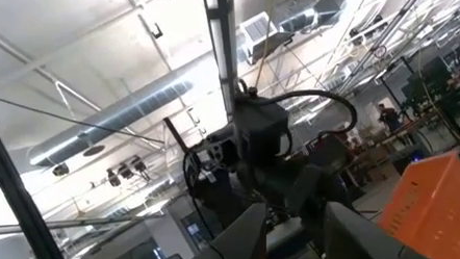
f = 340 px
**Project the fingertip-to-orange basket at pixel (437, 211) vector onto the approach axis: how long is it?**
About 0.147 m, forward only.

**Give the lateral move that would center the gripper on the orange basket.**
Just about 0.131 m to the right.

